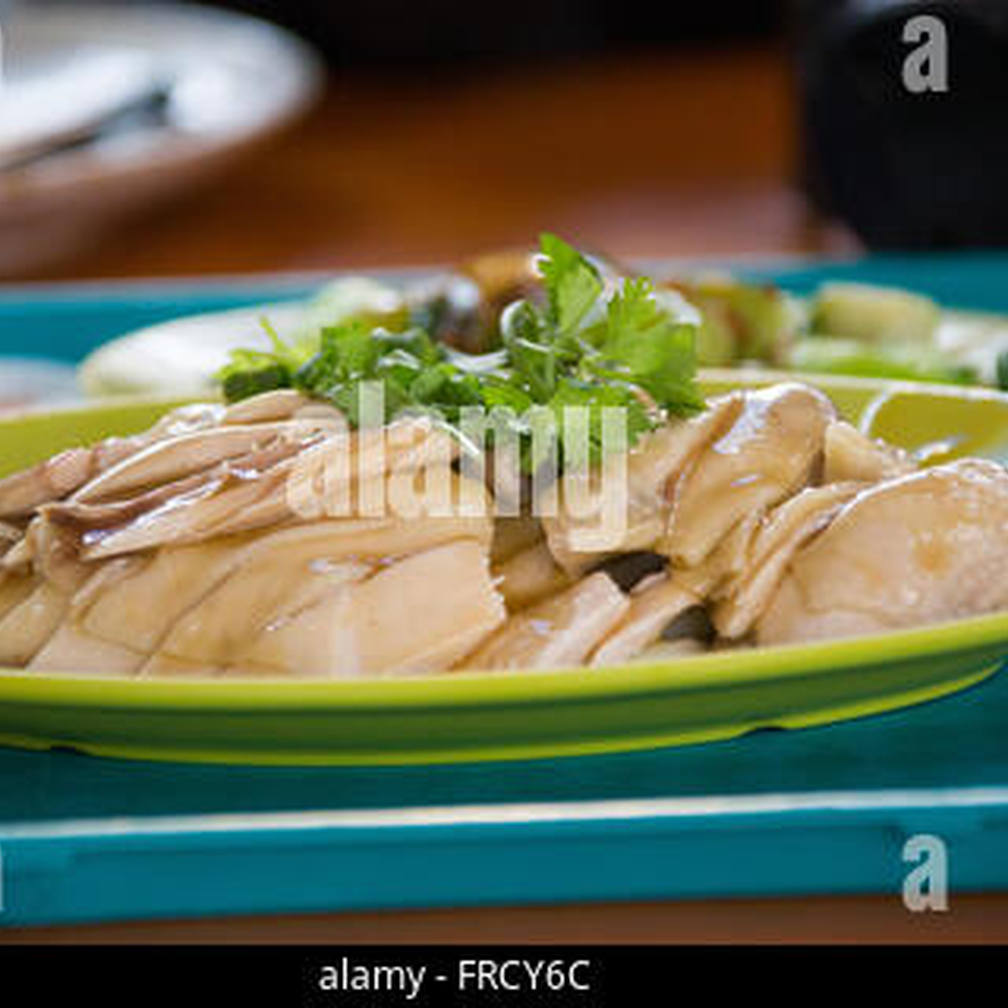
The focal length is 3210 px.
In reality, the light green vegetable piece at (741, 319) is 3.0 cm wide.
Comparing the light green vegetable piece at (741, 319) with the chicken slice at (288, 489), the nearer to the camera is the chicken slice.
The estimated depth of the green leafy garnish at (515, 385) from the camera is 60.5 cm.
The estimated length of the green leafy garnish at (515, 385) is 8.9 cm.
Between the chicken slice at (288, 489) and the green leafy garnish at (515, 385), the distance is 5.3 cm.
